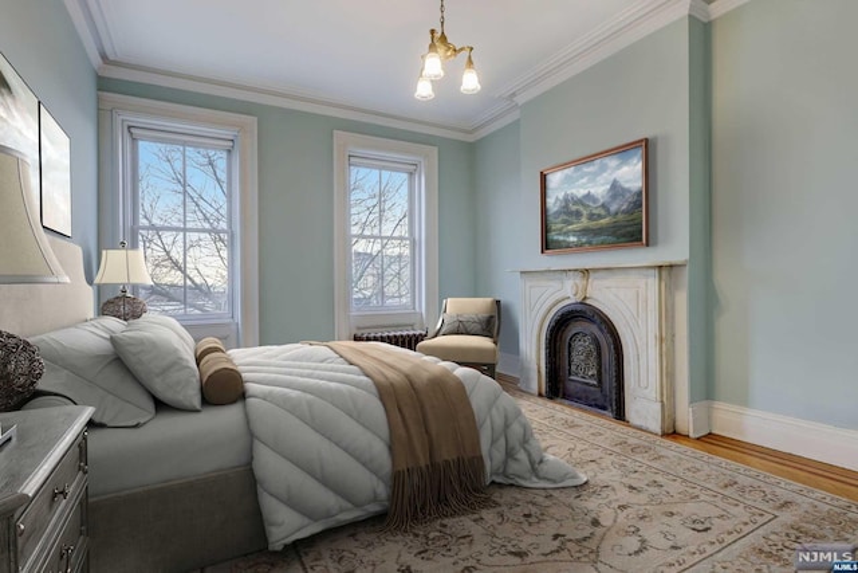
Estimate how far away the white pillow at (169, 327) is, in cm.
228.5
